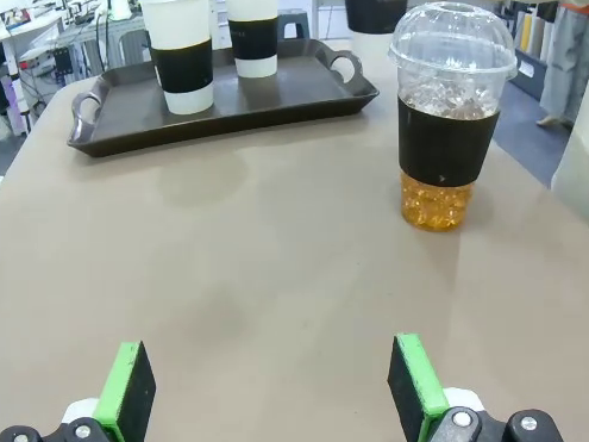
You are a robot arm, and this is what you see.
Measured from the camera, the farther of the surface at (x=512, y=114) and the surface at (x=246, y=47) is the surface at (x=512, y=114).
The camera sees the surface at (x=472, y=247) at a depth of 32.7 centimetres.
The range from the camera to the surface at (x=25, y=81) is 228.4 centimetres.
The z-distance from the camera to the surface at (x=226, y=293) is 30.4 centimetres.
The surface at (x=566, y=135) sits 231.6 centimetres from the camera.
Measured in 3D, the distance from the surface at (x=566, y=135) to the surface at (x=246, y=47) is 250.3 centimetres.
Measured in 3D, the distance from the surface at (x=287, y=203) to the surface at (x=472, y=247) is 16.5 centimetres.
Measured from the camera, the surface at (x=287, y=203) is 38.6 centimetres away.
